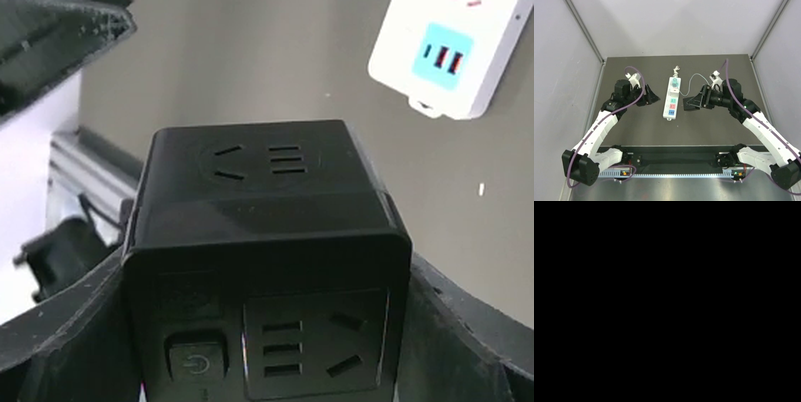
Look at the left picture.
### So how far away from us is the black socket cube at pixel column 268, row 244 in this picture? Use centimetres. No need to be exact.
11 centimetres.

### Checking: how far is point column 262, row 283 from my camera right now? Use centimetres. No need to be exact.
11 centimetres.

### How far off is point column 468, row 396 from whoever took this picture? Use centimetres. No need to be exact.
8 centimetres.

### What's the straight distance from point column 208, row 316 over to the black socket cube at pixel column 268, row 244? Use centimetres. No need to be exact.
2 centimetres.

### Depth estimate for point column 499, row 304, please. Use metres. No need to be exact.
0.36 metres.

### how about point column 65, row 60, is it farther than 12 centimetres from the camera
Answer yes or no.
Yes.

